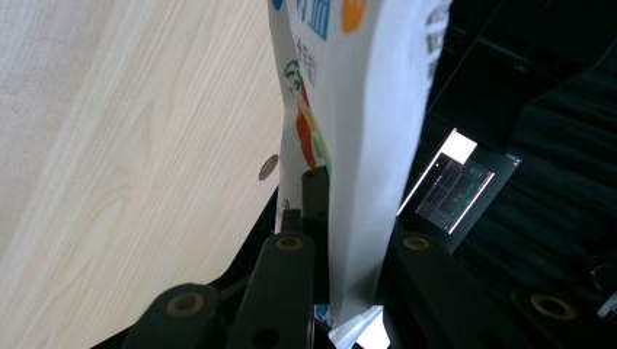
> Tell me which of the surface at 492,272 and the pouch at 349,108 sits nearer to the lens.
The pouch at 349,108
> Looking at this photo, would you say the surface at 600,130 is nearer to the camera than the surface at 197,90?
No
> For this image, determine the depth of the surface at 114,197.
0.258m
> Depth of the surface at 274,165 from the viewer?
0.517m
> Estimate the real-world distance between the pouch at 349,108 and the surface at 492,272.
1.898m
